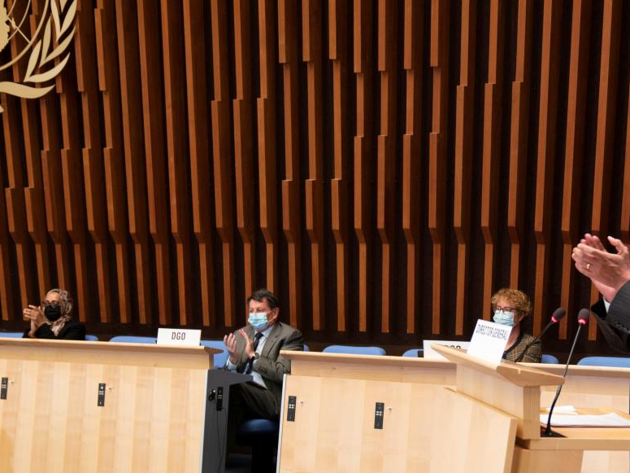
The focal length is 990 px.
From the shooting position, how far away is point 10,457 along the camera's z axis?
537 centimetres

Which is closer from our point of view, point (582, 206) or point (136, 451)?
point (136, 451)

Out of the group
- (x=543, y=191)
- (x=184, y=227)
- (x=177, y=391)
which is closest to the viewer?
(x=177, y=391)

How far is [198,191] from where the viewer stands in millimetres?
6895

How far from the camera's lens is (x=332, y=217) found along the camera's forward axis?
655cm

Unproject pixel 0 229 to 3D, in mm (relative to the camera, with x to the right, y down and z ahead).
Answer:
(-2323, -53, 7524)

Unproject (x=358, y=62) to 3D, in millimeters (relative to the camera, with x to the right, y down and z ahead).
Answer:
(276, -1117, 6310)

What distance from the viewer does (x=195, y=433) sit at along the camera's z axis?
4.94 m

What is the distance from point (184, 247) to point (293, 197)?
935mm

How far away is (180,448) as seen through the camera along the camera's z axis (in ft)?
16.3

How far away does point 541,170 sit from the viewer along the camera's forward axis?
19.5ft

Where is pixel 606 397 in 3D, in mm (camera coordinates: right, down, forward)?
(1278, 707, 4288)

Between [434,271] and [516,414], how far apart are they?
4.19m

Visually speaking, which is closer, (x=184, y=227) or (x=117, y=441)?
(x=117, y=441)

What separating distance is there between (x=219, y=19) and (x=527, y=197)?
2394 mm

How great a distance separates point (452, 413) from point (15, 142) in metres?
5.53

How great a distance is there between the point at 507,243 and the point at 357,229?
0.99 m

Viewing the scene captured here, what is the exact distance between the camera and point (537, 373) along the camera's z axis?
6.73 ft

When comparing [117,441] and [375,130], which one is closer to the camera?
[117,441]

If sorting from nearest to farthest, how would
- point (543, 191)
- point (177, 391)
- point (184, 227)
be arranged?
point (177, 391), point (543, 191), point (184, 227)

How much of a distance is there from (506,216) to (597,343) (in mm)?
971

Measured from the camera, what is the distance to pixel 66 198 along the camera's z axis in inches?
288

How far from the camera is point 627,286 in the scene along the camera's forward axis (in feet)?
7.32
